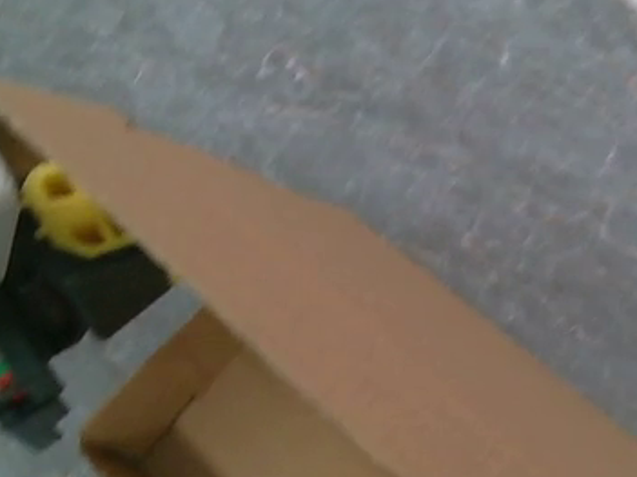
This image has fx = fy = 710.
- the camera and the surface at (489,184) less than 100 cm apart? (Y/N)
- Y.
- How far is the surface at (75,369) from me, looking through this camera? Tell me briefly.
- About 40.5 cm.
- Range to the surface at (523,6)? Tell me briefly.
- About 49.4 cm.
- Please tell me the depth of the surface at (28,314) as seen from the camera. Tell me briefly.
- The camera is 23.9 cm from the surface at (28,314).
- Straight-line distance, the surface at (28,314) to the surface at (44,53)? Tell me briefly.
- Roughly 34.2 cm.
